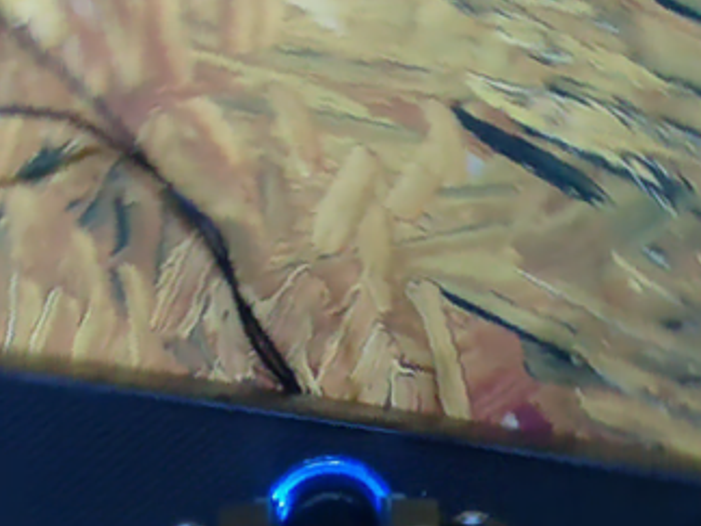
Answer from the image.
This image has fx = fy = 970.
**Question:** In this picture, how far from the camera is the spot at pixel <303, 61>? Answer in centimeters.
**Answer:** approximately 33.3 centimeters

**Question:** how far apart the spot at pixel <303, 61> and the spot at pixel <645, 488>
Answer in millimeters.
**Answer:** approximately 174 millimeters

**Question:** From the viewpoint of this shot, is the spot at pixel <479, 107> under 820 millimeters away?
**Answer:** yep

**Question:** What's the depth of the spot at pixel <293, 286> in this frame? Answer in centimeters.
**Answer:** approximately 32.8 centimeters

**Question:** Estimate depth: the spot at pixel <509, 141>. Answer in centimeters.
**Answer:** approximately 33.8 centimeters

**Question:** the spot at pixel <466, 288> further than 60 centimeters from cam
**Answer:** nope

